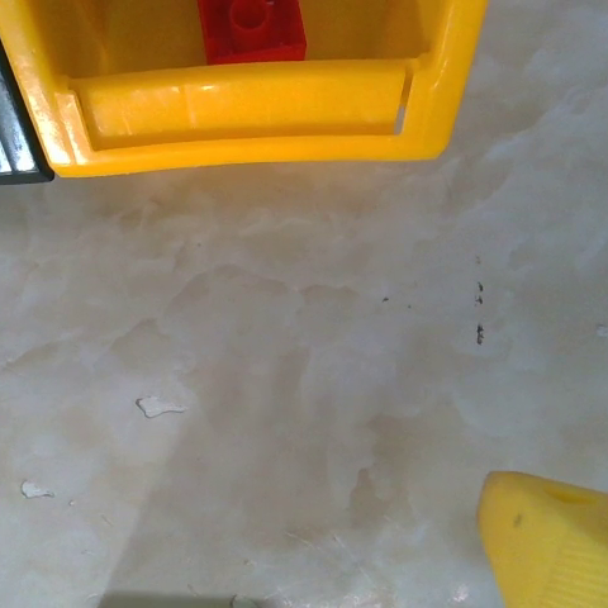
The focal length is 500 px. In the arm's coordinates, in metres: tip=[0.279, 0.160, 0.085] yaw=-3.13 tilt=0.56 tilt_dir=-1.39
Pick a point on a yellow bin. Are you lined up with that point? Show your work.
Yellow bin: at (246, 108)
Going straight down, the gripper lands at: (256, 436)
Offset right in the image ≈ -0.001 m
Offset up in the image ≈ 0.096 m
Image right, in the arm's axes = (cos(yaw), sin(yaw)) = (cos(-3.13), sin(-3.13)) = (-1.000, -0.012)
Image up, in the arm's axes = (-sin(yaw), cos(yaw)) = (0.012, -1.000)
Move = offset right × image right + offset up × image up = -0.001 × (-1.000, -0.012) + 0.096 × (0.012, -1.000) = (0.002, -0.096) m
New position = tip + move = (0.279, 0.160) + (0.002, -0.096) = (0.281, 0.064) m
Distance to move = √(0.002² + (-0.096)²) = 0.096 m
Lined up (within 0.02 m)? 0.096 ≥ 0.02, so no
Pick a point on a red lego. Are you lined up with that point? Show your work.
Red lego: at (251, 29)
Going straight down, the gripper lands at: (256, 436)
Offset right in the image ≈ 0.000 m
Offset up in the image ≈ 0.129 m
Image right, in the arm's axes = (cos(yaw), sin(yaw)) = (cos(-3.13), sin(-3.13)) = (-1.000, -0.012)
Image up, in the arm's axes = (-sin(yaw), cos(yaw)) = (0.012, -1.000)
Move = offset right × image right + offset up × image up = 0.000 × (-1.000, -0.012) + 0.129 × (0.012, -1.000) = (0.002, -0.129) m
New position = tip + move = (0.279, 0.160) + (0.002, -0.129) = (0.281, 0.031) m
Distance to move = √(0.002² + (-0.129)²) = 0.129 m
Lined up (within 0.02 m)? 0.129 ≥ 0.02, so no
